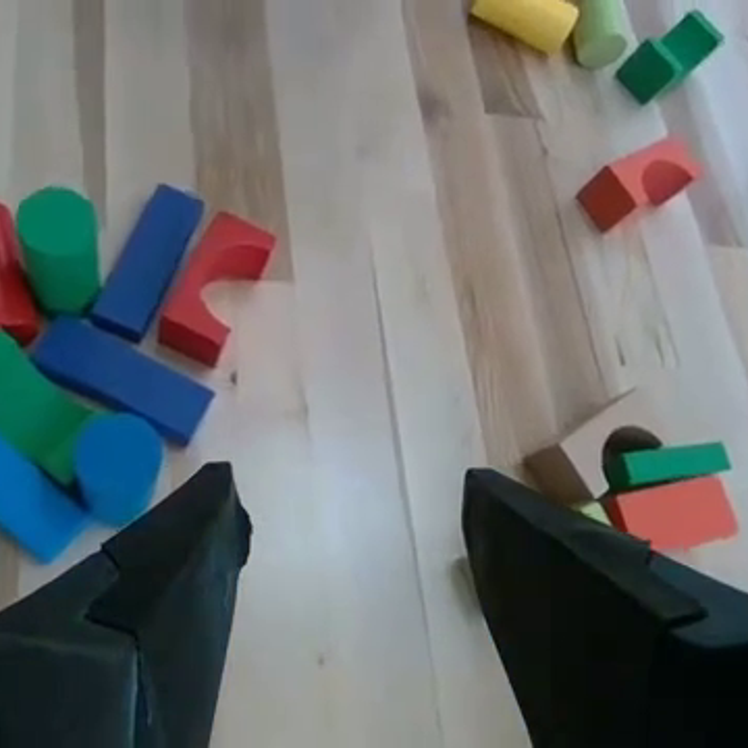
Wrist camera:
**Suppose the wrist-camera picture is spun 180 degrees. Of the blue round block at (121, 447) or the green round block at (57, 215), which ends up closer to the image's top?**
the blue round block

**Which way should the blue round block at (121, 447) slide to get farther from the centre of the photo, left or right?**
left

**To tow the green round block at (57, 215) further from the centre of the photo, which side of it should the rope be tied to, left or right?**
left

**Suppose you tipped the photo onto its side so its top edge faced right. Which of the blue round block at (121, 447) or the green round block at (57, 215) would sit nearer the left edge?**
the blue round block

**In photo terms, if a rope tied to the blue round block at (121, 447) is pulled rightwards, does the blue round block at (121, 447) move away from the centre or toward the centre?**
toward the centre

